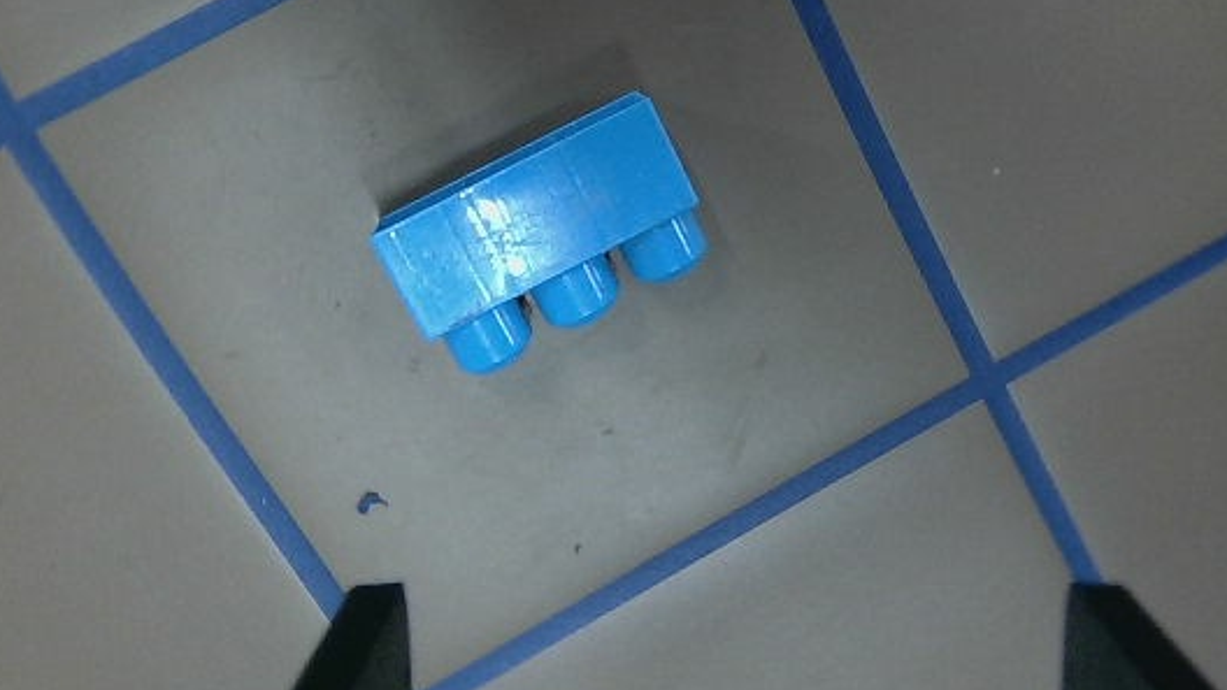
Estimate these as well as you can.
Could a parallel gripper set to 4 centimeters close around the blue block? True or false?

False

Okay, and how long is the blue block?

It comes to about 9.2 centimeters.

